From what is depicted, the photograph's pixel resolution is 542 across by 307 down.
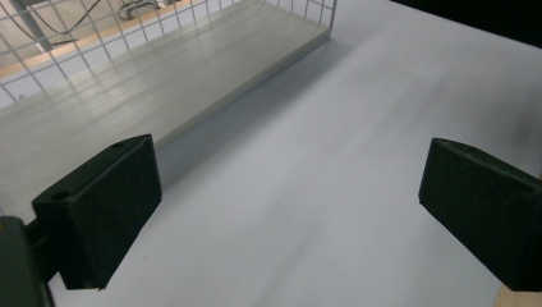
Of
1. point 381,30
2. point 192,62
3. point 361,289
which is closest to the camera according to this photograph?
point 361,289

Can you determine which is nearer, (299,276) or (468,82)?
(299,276)

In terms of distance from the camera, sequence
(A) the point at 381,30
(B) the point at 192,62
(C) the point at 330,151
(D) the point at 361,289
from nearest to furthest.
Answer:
(D) the point at 361,289, (C) the point at 330,151, (B) the point at 192,62, (A) the point at 381,30

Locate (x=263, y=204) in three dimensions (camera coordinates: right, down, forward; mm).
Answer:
(-6, 41, 225)

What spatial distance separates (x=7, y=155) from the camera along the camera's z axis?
0.236 meters

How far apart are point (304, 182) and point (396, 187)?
79mm

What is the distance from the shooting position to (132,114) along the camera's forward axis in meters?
0.269

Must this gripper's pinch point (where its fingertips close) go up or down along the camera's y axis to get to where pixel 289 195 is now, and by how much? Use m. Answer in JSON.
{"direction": "down", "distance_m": 0.032}

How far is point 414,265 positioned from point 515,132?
0.654ft

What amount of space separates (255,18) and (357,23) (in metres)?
0.153

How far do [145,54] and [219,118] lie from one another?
5.41 inches

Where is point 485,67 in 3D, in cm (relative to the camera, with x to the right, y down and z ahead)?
(27.3, -11.0, 35.1)

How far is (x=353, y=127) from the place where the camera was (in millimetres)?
282

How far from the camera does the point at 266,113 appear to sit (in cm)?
29.2

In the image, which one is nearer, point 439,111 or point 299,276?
point 299,276

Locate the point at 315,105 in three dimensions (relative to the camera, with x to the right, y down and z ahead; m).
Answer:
(0.048, -0.052, 0.301)

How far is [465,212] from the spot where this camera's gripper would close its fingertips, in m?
0.058

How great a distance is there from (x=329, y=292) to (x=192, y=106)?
0.670 ft

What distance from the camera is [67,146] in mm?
242

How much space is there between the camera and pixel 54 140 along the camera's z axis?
0.811 ft

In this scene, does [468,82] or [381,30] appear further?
[381,30]

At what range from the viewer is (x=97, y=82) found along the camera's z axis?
299 mm

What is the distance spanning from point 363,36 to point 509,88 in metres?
0.187

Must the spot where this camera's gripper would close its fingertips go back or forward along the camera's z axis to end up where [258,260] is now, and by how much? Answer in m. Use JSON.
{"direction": "forward", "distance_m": 0.085}

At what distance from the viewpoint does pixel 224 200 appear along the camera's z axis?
0.226m

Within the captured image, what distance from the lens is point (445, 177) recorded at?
3.20 inches

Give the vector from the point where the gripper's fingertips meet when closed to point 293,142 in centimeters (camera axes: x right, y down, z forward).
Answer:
(1.1, -1.3, 15.6)
